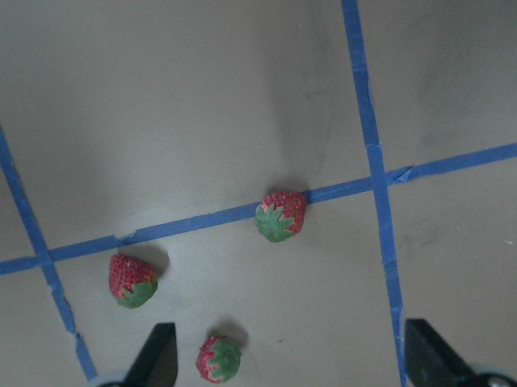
The strawberry seen at column 133, row 284 is approximately 3.2 centimetres in width.
The distance between the lens and the strawberry seen at column 133, row 284 is 24.3 centimetres.
